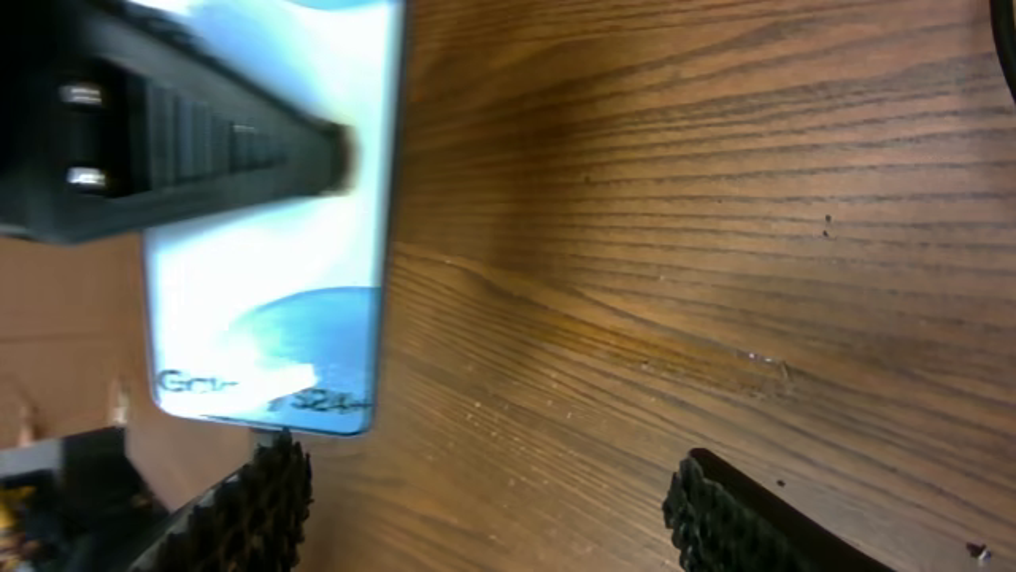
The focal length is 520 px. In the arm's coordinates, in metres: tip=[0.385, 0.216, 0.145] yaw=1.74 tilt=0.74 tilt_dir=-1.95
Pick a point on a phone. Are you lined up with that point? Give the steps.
Phone: pixel (265, 270)
Where the gripper would land if lowered straight down: (729, 346)
Gap right in the image: about -0.102 m
Gap up in the image: about 0.033 m
Image right, in the arm's axes = (cos(yaw), sin(yaw)) = (cos(1.74), sin(1.74)) = (-0.168, 0.986)
Image up, in the arm's axes = (-sin(yaw), cos(yaw)) = (-0.986, -0.168)
Move = gap right * image right + gap up * image up = -0.102 * (-0.168, 0.986) + 0.033 * (-0.986, -0.168) = (-0.015, -0.106) m
Target = tip + move = (0.385, 0.216) + (-0.015, -0.106) = (0.370, 0.110) m
Length of the move = sqrt((-0.015)^2 + (-0.106)^2) = 0.107 m
Lined up (within 0.02 m)? 0.107 >= 0.02, so no
